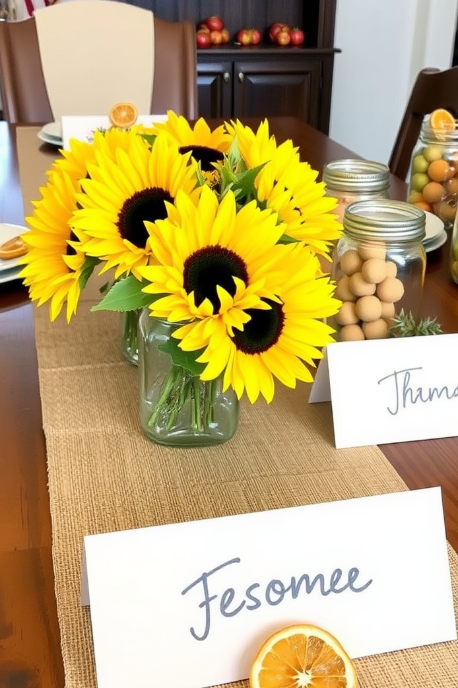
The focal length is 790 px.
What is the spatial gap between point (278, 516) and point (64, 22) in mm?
1930

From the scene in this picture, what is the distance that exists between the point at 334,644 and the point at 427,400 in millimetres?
283

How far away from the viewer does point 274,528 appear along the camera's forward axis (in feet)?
1.47

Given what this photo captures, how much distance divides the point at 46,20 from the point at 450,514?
188cm

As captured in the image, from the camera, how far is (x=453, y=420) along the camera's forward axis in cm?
66

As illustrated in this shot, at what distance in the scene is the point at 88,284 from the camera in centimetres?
99

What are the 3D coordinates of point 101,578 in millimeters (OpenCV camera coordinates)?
(-68, 125, 423)

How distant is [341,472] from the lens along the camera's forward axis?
0.61 meters

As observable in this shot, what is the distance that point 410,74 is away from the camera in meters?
3.62

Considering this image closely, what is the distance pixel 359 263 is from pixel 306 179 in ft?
0.48

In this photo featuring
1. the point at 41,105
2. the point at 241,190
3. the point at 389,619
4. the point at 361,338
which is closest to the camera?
the point at 389,619

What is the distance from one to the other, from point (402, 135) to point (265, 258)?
4.51 ft

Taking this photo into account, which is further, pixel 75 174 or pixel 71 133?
pixel 71 133

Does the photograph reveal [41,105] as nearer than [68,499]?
No

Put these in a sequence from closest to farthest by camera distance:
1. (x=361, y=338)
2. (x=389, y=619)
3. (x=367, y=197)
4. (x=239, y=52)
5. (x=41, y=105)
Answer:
1. (x=389, y=619)
2. (x=361, y=338)
3. (x=367, y=197)
4. (x=41, y=105)
5. (x=239, y=52)

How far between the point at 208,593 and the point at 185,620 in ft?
0.06

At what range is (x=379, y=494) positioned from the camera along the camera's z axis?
0.57 metres

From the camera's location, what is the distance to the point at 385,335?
73cm

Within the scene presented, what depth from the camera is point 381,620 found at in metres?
0.46

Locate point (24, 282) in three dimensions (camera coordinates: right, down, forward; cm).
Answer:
(-16, -5, 61)

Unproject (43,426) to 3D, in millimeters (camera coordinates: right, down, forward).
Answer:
(-154, 68, 664)

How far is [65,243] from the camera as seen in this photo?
0.61 m
